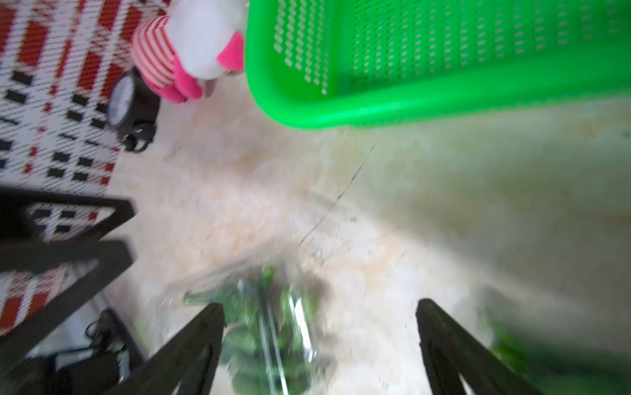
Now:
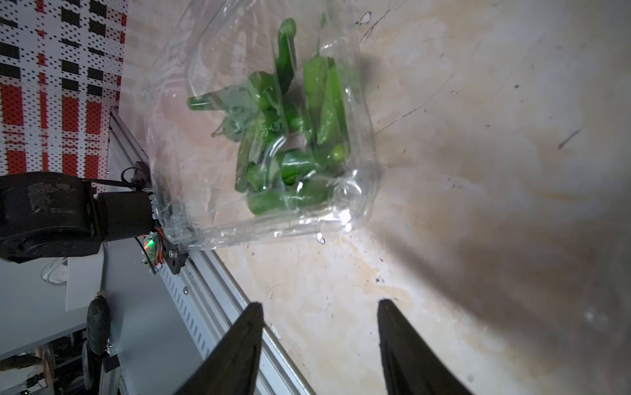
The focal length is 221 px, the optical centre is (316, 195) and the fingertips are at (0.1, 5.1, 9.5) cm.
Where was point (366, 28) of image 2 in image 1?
[319, 261]
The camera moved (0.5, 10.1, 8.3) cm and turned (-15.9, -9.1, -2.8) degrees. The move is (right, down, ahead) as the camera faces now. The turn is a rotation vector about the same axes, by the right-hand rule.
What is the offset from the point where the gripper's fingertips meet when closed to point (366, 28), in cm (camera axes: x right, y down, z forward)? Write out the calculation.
In image 1: (319, 261)
Lens distortion: small, but non-square pixels can throw off triangulation
Depth ~ 14.4 cm
Right of the camera ~ 3.3 cm
Down from the camera ~ -10.1 cm
From the fingertips = (right, down, depth) - fingertips = (3.3, -10.1, 14.4) - (0.1, 5.1, 9.5) = (3.2, -15.2, 4.9) cm
Between the fingers? no
